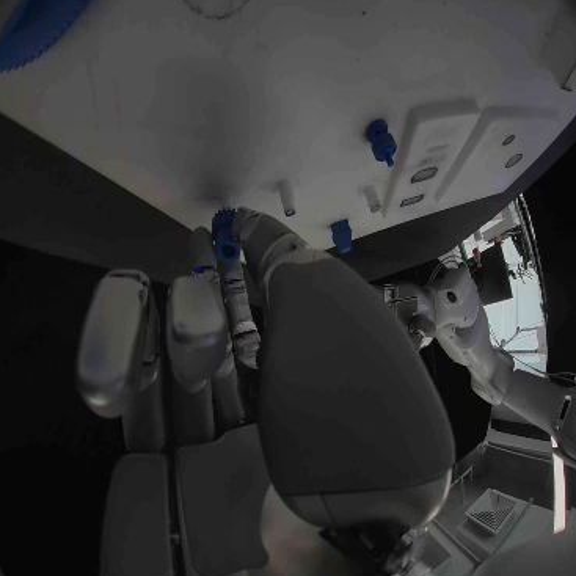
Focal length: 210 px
Looking at this photo, what's the depth of the spot at <204, 94>? Answer: 0.068 m
Straight-line distance, the spot at <330, 239> to the spot at <379, 244>? Answer: 0.121 m
Which one is more distant from the lens: the spot at <137, 145> or the spot at <361, 266>? Answer: the spot at <361, 266>
what is distance of the spot at <410, 189> to the camera Answer: 0.160 m
From the camera's point of view, which is nearer: the spot at <379, 244> or the spot at <338, 167>? Answer: the spot at <338, 167>
